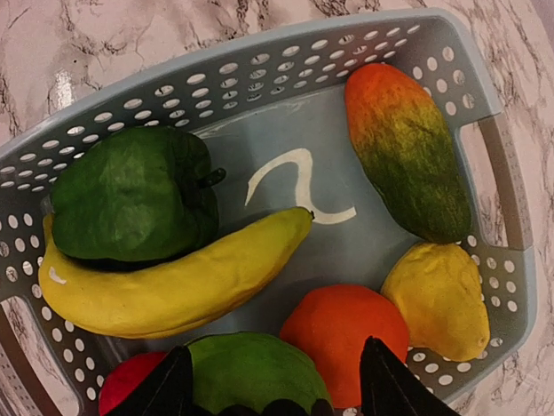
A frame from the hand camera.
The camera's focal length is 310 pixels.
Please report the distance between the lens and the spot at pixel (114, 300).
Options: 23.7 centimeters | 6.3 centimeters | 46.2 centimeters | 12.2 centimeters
12.2 centimeters
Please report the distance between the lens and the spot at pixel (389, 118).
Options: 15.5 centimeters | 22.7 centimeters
15.5 centimeters
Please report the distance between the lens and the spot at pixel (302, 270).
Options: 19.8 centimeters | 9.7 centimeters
19.8 centimeters
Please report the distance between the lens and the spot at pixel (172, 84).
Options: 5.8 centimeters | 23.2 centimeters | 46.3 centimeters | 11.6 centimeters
11.6 centimeters
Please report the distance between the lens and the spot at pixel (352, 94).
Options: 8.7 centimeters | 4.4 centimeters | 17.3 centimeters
17.3 centimeters
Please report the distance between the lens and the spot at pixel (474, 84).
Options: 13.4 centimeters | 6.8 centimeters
13.4 centimeters
